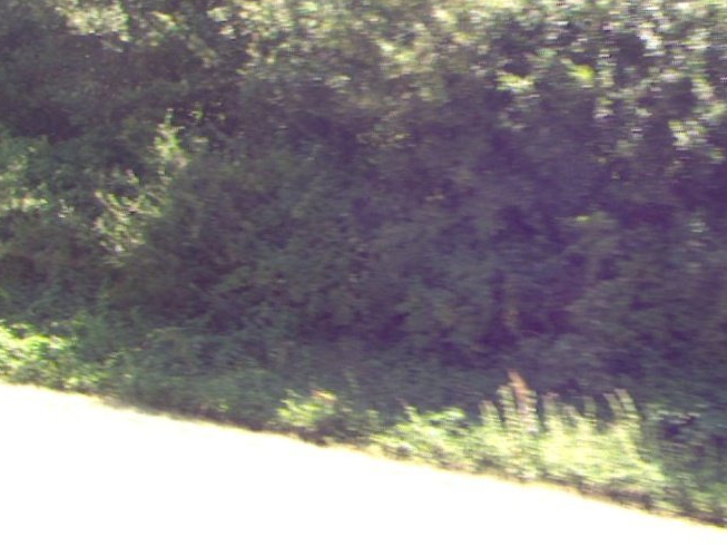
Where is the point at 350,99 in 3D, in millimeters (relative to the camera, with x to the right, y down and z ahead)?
(-170, -2905, 19806)

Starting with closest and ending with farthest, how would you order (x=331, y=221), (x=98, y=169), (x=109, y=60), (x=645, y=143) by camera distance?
(x=645, y=143) → (x=331, y=221) → (x=98, y=169) → (x=109, y=60)

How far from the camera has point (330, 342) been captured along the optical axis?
22695mm

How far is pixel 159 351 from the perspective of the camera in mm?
23618

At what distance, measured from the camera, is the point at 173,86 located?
89.0 feet

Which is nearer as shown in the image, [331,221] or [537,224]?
[537,224]

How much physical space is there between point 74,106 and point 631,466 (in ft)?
60.6

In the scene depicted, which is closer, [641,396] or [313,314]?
[641,396]

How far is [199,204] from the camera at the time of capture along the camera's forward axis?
23.6m

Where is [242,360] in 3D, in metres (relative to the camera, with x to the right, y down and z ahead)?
(-2.35, 1.70, 22.27)

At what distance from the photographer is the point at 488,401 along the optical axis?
1896 centimetres

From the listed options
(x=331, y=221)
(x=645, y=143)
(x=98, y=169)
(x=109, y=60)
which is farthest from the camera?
(x=109, y=60)

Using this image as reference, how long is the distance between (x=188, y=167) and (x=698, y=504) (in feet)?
45.8

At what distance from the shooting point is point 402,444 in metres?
17.6

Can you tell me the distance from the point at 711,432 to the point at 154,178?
1579 centimetres

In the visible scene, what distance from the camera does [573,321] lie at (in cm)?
1816

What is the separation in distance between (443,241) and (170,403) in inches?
233

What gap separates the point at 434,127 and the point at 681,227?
626 centimetres

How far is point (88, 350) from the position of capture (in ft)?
78.3

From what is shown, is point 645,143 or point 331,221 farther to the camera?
point 331,221

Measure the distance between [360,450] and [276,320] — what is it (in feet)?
17.6

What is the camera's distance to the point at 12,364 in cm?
2401

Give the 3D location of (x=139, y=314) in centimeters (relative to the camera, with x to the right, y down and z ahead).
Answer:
(-471, 89, 2435)
